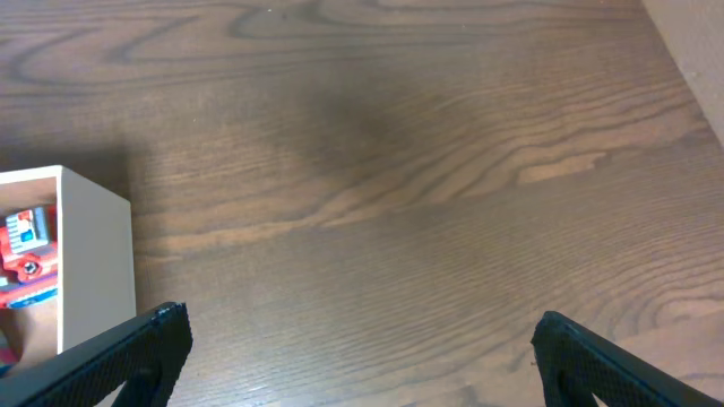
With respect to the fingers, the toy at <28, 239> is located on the left.
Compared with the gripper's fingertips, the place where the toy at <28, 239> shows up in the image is higher.
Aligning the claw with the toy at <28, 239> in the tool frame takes 245 millimetres to the left and 66 millimetres down.
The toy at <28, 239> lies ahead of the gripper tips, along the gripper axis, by 160 millimetres.
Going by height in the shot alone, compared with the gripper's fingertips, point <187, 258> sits higher.
